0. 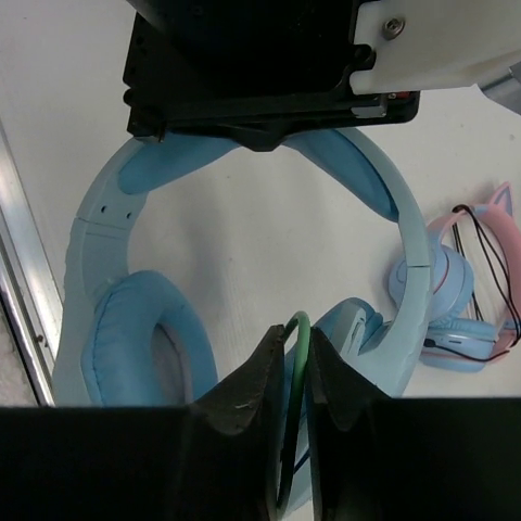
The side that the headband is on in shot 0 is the left.
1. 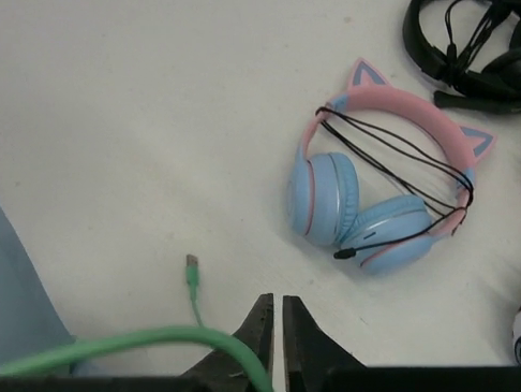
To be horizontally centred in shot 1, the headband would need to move left.
